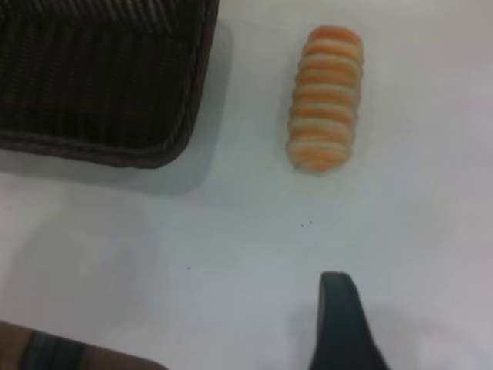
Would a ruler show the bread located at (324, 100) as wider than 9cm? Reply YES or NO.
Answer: NO
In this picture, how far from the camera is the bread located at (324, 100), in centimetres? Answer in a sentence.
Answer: The depth of the bread located at (324, 100) is 42.9cm.
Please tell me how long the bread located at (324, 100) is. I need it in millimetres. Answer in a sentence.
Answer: The true length of the bread located at (324, 100), not its pixel size, is 144mm.
